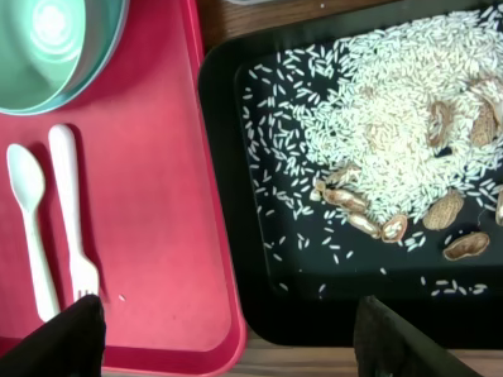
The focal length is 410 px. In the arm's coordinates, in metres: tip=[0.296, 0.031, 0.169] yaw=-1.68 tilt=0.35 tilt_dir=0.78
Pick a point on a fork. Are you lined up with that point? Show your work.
Fork: pixel (62, 139)
Where the gripper would land: (306, 164)
Offset right in the image ≈ -0.179 m
Offset up in the image ≈ 0.009 m
Image right, in the arm's axes = (cos(yaw), sin(yaw)) = (cos(-1.68), sin(-1.68)) = (-0.109, -0.994)
Image up, in the arm's axes = (-sin(yaw), cos(yaw)) = (0.994, -0.109)
Move = offset right × image right + offset up × image up = -0.179 × (-0.109, -0.994) + 0.009 × (0.994, -0.109) = (0.028, 0.177) m
Target = tip + move = (0.296, 0.031) + (0.028, 0.177) = (0.324, 0.208) m
Length of the move = √(0.028² + 0.177²) = 0.179 m
Lined up (within 0.02 m)? 0.179 ≥ 0.02, so no
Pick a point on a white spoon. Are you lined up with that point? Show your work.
White spoon: pixel (25, 173)
Where the gripper would land: (306, 164)
Offset right in the image ≈ -0.216 m
Offset up in the image ≈ -0.021 m
Image right, in the arm's axes = (cos(yaw), sin(yaw)) = (cos(-1.68), sin(-1.68)) = (-0.109, -0.994)
Image up, in the arm's axes = (-sin(yaw), cos(yaw)) = (0.994, -0.109)
Move = offset right × image right + offset up × image up = -0.216 × (-0.109, -0.994) + (-0.021) × (0.994, -0.109) = (0.003, 0.217) m
Target = tip + move = (0.296, 0.031) + (0.003, 0.217) = (0.299, 0.248) m
Length of the move = √(0.003² + 0.217²) = 0.217 m
Lined up (within 0.02 m)? 0.217 ≥ 0.02, so no
